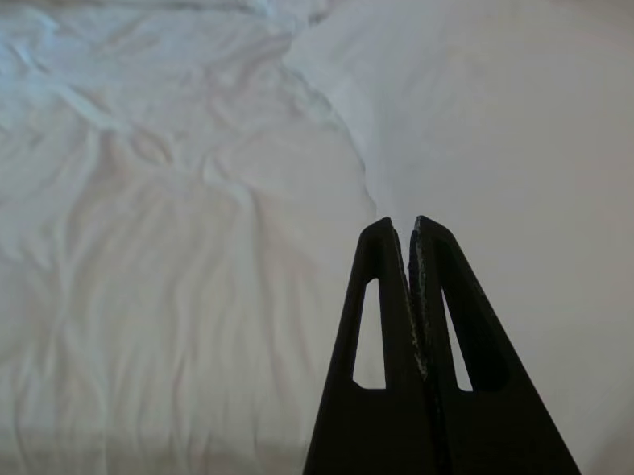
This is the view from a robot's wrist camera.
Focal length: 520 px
Is point (x=207, y=207) nearer to the point the photo was taken from than point (x=426, y=117)?
(A) Yes
(B) No
Answer: (B) No
Does point (x=226, y=315) fall at a range of less than 700 mm from the camera?
(A) No
(B) Yes
Answer: (B) Yes
How far into the scene is point (x=137, y=100), counting from the camera?
(A) 784 mm
(B) 411 mm
Answer: (A) 784 mm
Q: distance between point (x=426, y=117) and point (x=226, y=315)?
(A) 116 mm
(B) 220 mm
Answer: (B) 220 mm
What depth would a depth sensor at the camera report for point (x=565, y=329)?
(A) 351 mm
(B) 108 mm
(C) 237 mm
(D) 160 mm
Answer: (C) 237 mm
